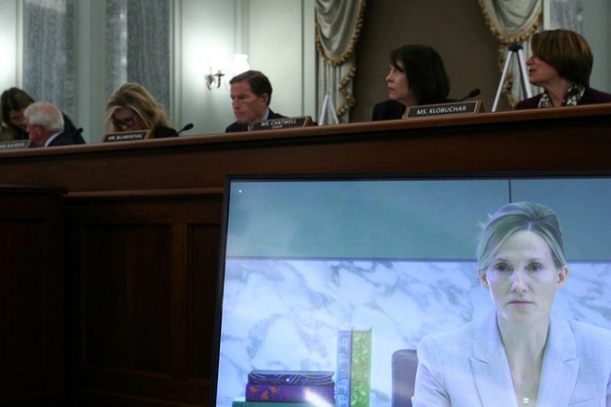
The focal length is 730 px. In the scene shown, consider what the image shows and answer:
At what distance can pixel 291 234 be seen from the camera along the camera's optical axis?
4.44ft

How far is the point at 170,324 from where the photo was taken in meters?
2.17

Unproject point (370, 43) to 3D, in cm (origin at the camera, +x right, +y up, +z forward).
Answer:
(60, 148, 678)

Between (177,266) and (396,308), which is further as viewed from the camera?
(177,266)

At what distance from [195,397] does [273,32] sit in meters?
5.60

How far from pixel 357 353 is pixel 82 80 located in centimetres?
510

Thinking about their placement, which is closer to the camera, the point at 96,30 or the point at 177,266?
the point at 177,266

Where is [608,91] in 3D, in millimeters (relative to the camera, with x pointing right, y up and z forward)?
(2178, 807, 5250)

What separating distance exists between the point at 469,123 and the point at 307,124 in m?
0.77

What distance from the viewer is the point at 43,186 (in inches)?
92.4

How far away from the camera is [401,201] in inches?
51.1

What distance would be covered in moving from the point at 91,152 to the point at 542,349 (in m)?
1.89

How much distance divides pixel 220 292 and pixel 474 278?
0.46m

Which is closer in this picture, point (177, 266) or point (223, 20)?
point (177, 266)

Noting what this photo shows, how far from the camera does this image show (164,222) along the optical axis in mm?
2238

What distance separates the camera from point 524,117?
175 cm

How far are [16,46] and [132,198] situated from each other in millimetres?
4087

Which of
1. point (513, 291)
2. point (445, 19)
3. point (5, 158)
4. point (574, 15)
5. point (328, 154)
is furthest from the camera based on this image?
point (445, 19)

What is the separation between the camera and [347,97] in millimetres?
6703

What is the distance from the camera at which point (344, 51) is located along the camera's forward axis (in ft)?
22.1

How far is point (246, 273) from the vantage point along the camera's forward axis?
1362 millimetres

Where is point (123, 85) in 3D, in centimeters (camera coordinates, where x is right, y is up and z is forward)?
(-95, 62, 381)

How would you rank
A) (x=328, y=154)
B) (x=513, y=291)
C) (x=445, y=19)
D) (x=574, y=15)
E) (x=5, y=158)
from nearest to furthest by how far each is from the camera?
(x=513, y=291) < (x=328, y=154) < (x=5, y=158) < (x=574, y=15) < (x=445, y=19)
